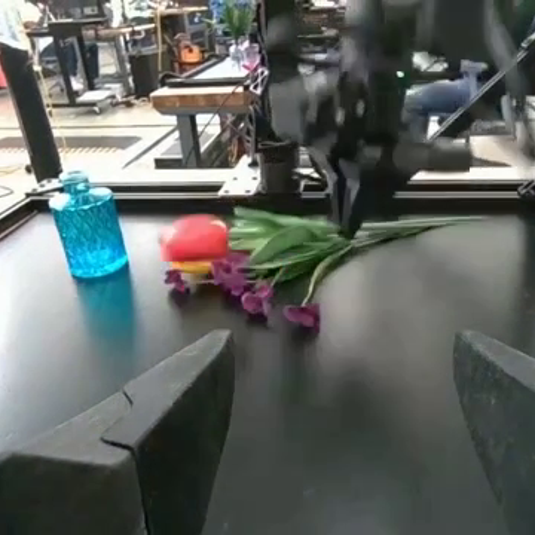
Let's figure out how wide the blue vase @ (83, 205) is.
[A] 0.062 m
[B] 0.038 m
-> [A]
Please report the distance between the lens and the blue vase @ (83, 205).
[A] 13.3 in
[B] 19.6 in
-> [B]
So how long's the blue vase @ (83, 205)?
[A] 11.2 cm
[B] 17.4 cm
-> [A]
